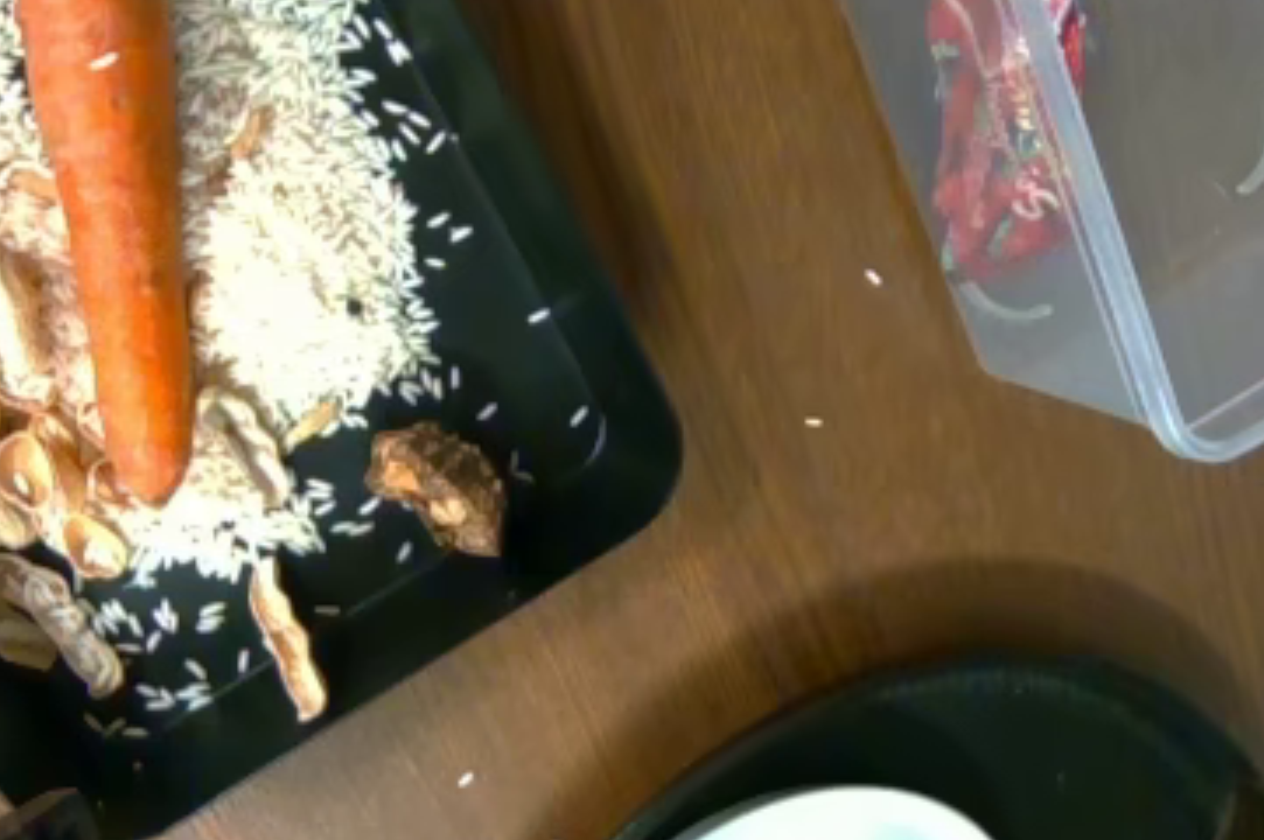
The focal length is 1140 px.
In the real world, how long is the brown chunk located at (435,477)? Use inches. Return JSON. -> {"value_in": 1.6}
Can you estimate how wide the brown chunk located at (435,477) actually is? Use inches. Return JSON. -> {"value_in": 0.9}
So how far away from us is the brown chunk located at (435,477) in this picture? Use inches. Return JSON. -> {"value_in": 12.1}
